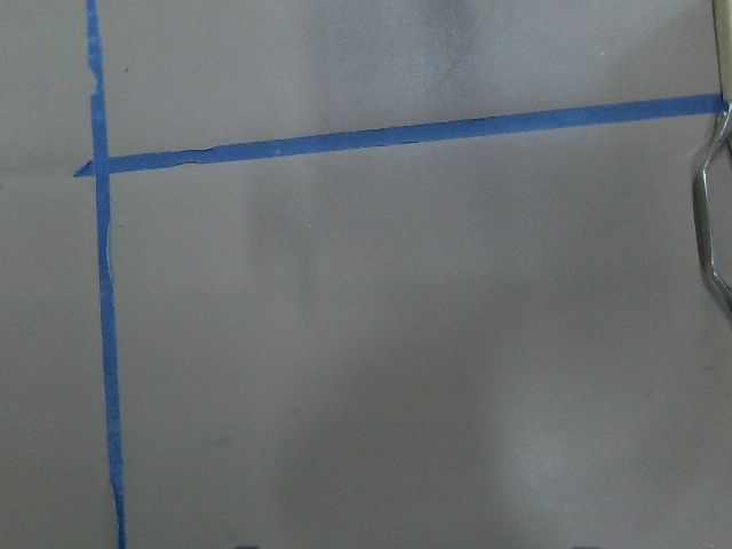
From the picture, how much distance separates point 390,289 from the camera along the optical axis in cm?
30.2

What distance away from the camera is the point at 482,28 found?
0.968 feet

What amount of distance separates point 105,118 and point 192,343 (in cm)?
15.0

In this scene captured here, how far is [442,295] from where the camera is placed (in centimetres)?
29.8

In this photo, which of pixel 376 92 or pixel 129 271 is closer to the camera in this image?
pixel 376 92

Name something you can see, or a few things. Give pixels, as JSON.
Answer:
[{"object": "bent metal wire", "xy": [702, 217]}]

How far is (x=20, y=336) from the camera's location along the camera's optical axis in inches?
13.26

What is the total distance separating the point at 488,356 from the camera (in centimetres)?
29.4

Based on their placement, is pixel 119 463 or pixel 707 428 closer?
pixel 707 428

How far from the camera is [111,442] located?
327 millimetres

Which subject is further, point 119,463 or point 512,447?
point 119,463

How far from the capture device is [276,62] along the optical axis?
0.312 meters

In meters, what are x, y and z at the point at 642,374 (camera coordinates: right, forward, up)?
(0.147, 0.282, -0.054)

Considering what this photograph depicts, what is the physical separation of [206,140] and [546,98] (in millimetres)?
198

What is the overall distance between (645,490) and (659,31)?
0.804ft

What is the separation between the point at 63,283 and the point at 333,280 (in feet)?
0.569

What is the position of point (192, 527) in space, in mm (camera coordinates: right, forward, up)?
(-105, 319, -154)

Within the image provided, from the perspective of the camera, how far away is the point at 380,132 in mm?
303
